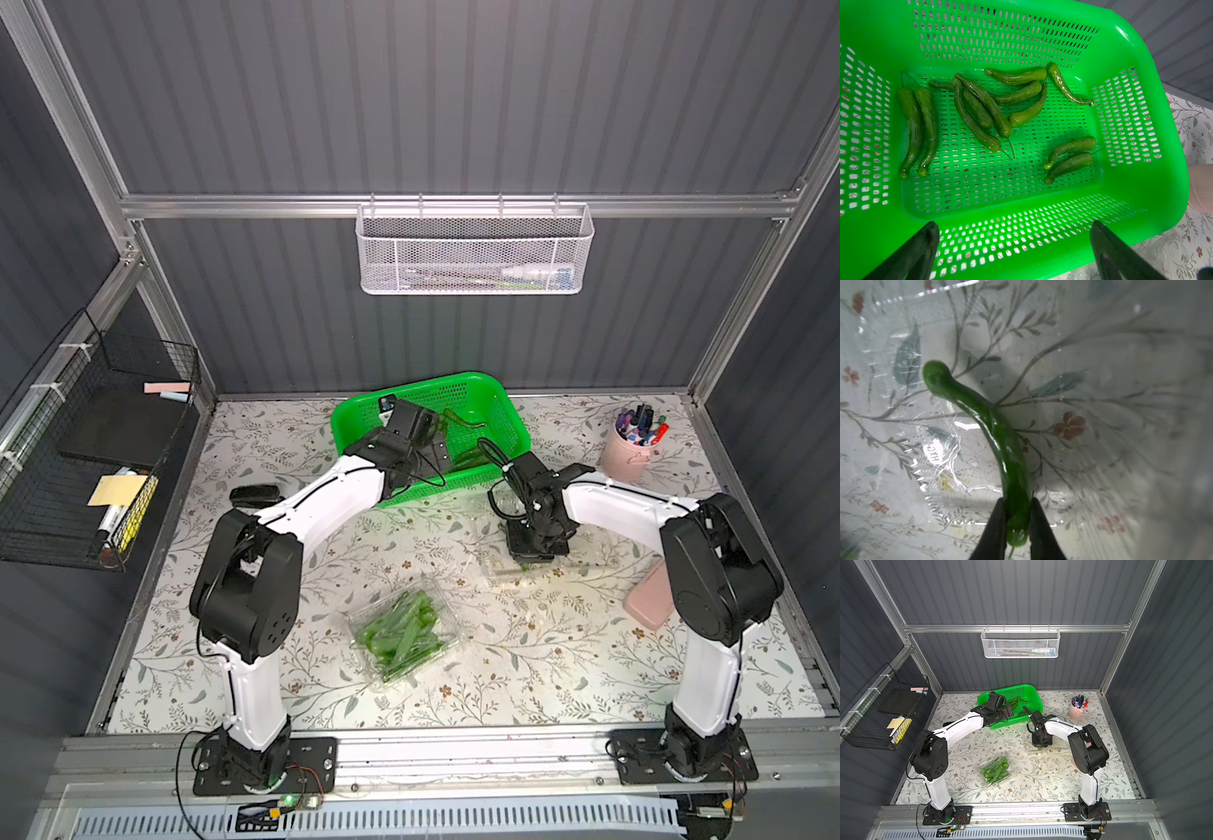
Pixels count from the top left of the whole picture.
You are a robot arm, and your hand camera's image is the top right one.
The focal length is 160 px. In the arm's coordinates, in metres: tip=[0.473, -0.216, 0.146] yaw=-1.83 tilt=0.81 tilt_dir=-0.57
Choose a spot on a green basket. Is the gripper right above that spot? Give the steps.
Green basket: pixel (1140, 48)
Going straight down, the gripper lands at: (984, 207)
Error right in the image ≈ 0.198 m
Error up in the image ≈ 0.201 m
Image right, in the arm's axes = (cos(yaw), sin(yaw)) = (cos(-1.83), sin(-1.83)) = (-0.256, -0.967)
Image up, in the arm's axes = (-sin(yaw), cos(yaw)) = (0.967, -0.256)
Move = error right × image right + error up × image up = 0.198 × (-0.256, -0.967) + 0.201 × (0.967, -0.256) = (0.144, -0.243) m
New position = tip + move = (0.473, -0.216) + (0.144, -0.243) = (0.617, -0.459) m
Distance to move = √(0.144² + (-0.243)²) = 0.282 m
Lined up (within 0.02 m)? 0.282 ≥ 0.02, so no
